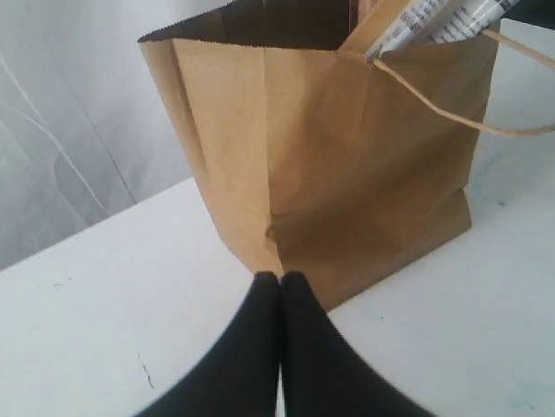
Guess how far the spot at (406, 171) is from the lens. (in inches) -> about 14.9 inches
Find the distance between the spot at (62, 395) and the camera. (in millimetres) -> about 437 millimetres
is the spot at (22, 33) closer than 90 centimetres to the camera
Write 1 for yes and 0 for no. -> 1
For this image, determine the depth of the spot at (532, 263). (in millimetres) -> about 445 millimetres
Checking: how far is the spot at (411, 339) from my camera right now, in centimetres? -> about 41.0 centimetres
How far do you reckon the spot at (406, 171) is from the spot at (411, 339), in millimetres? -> about 149 millimetres
